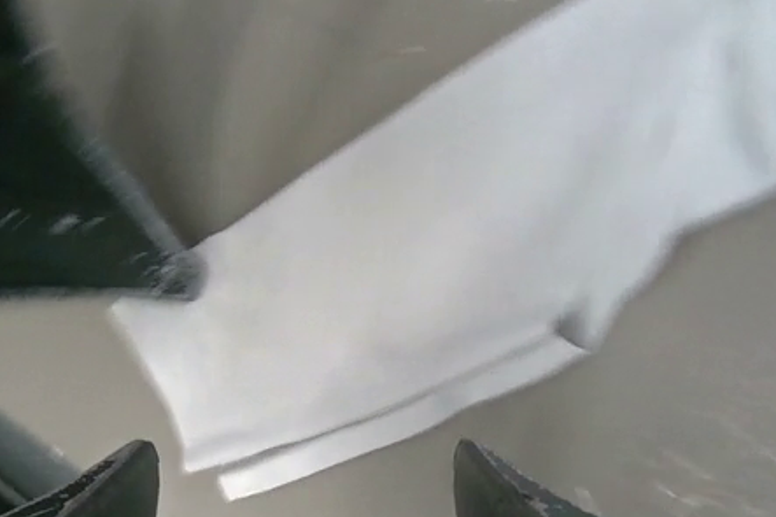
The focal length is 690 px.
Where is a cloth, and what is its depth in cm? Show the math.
Location: (465, 251)
Endpoints: (436, 87), (604, 339)
Apparent size = sqrt((604 - 436)**2 + (339 - 87)**2) = 303 px
True size ~ 9.1 cm
Depth = focal length * true size / apparent size = 690 * 9.1 / 303 = 20.7 cm
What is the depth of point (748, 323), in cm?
18.7
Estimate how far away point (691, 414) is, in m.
0.194
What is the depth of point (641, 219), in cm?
19.4
